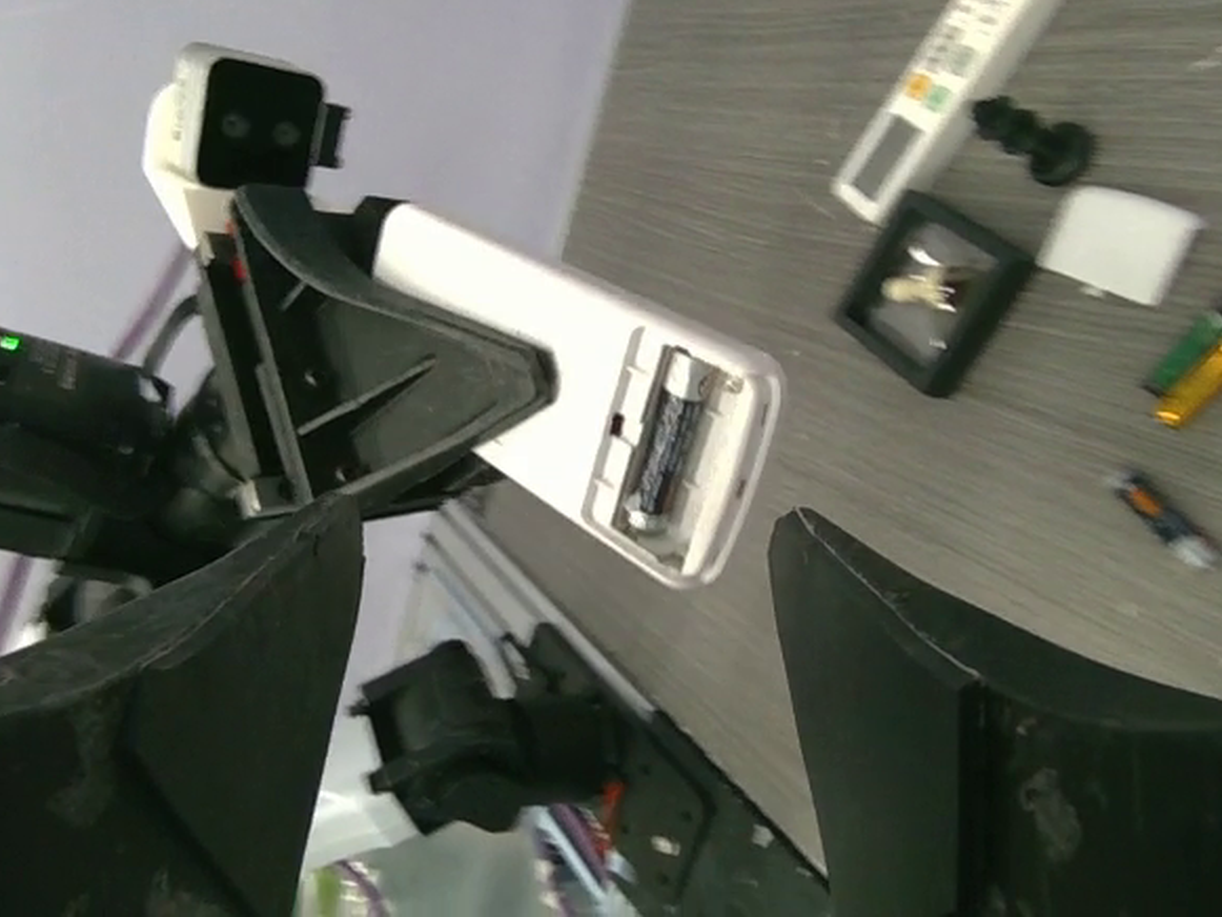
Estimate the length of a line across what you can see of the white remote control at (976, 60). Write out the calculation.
True span ≈ 3.9 cm
Endpoints: (934, 30), (1004, 80)
Span in pixels = sqrt((1004 - 934)^2 + (80 - 30)^2) = 86 px
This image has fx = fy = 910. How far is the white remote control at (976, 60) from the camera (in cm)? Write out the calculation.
Distance from the camera = focal length * true span / span in pixels = 910 * 3.9 / 86 = 41.3 cm
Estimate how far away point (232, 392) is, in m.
0.27
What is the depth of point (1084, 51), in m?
0.37
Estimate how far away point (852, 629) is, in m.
0.10
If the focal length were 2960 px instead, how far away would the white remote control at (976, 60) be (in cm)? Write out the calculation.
Distance from the camera = focal length * true span / span in pixels = 2960 * 3.9 / 86 = 134.2 cm
